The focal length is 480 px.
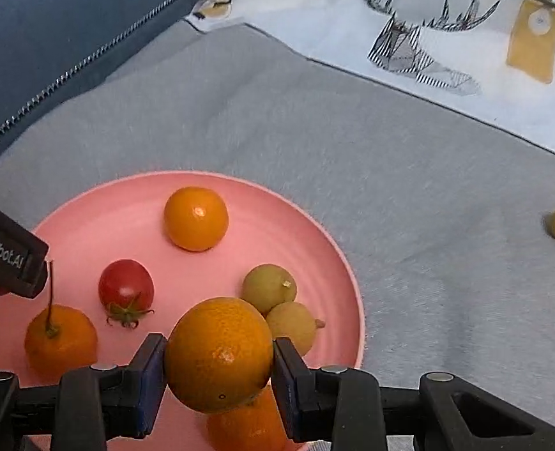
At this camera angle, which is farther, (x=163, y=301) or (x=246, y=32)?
(x=246, y=32)

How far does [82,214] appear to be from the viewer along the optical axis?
0.28m

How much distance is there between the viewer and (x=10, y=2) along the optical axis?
0.28 meters

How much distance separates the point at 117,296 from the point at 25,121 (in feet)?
0.62

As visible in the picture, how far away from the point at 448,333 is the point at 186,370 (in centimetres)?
20.1

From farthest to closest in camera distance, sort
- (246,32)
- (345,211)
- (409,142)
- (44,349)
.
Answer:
1. (246,32)
2. (409,142)
3. (345,211)
4. (44,349)

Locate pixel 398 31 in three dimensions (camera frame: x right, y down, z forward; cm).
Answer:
(13.8, -21.3, 48.9)

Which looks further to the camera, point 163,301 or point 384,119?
point 384,119

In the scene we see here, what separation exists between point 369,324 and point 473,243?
111 millimetres

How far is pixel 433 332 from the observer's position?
0.901 ft

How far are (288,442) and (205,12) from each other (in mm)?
470

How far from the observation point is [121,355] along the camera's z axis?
9.36 inches

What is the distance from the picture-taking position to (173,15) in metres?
0.50

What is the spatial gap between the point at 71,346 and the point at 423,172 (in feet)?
0.94

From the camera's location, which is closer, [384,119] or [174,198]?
[174,198]

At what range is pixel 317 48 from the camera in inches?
18.77

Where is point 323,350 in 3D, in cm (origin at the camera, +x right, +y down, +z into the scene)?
(2.5, 6.5, 24.6)

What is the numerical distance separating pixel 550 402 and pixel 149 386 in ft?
0.83

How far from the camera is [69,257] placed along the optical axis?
269 millimetres

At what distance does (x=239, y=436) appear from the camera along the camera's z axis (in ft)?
0.64

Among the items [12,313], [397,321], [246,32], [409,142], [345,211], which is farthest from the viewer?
[246,32]

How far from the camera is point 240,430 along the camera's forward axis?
0.20 meters

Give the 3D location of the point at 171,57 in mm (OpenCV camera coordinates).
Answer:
(-100, -164, 437)
